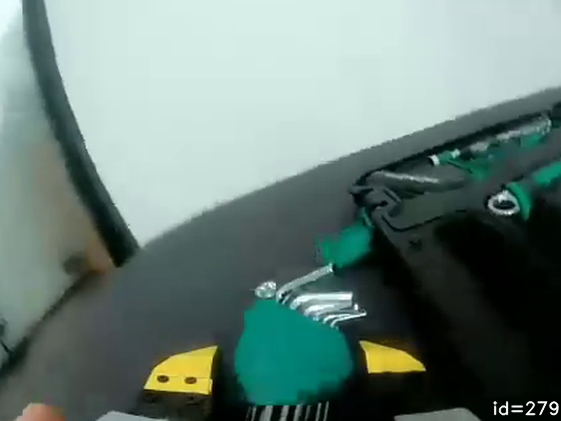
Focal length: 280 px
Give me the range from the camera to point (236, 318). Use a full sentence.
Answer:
The distance between the lens and point (236, 318) is 16.5 cm.
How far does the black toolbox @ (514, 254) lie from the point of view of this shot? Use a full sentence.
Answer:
The camera depth at the black toolbox @ (514, 254) is 8.3 cm.
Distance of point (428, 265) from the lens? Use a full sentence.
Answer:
From where the picture was taken, point (428, 265) is about 10.5 cm away.
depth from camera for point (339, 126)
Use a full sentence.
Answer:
The distance between the lens and point (339, 126) is 50.6 cm.
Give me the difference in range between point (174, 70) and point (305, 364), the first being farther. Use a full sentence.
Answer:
Point (174, 70) sits deeper in the scene than point (305, 364), by 37.8 cm.
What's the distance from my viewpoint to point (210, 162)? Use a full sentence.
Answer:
Point (210, 162) lies at roughly 54.3 cm from the camera.
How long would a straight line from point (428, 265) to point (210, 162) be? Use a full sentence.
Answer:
In the real scene, point (428, 265) and point (210, 162) are separated by 49.7 cm, point to point.
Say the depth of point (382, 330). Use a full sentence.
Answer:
Measured from the camera, point (382, 330) is 11.1 cm away.
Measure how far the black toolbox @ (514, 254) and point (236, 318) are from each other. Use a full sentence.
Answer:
In the real scene, the black toolbox @ (514, 254) and point (236, 318) are separated by 15.6 cm, point to point.
